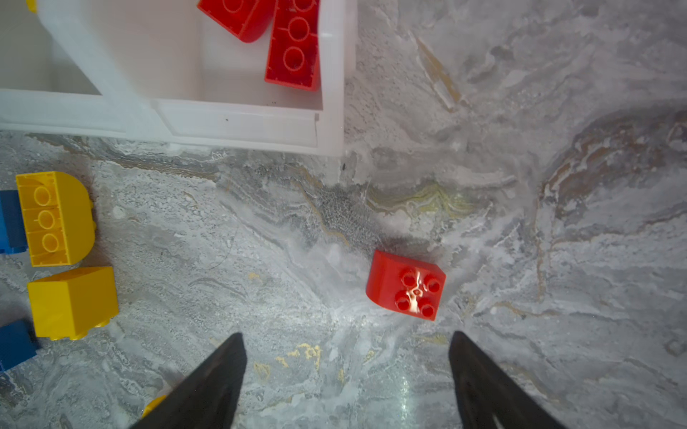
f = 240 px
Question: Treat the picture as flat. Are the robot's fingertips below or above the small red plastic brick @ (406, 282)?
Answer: Below.

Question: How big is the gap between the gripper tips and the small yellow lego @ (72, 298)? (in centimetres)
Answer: Approximately 20.8 cm.

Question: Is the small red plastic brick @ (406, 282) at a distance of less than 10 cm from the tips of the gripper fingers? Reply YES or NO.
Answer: YES.

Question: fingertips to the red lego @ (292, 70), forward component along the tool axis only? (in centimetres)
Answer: Approximately 10.5 cm.

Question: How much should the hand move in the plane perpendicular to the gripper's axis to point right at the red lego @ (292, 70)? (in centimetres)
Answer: Left: 3.3 cm, up: 9.3 cm.

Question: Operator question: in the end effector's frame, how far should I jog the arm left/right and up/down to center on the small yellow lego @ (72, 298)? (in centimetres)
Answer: Left: 19.4 cm, down: 4.1 cm.

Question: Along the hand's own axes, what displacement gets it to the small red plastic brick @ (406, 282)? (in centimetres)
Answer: Right: 4.1 cm, down: 2.3 cm, forward: 6.1 cm.

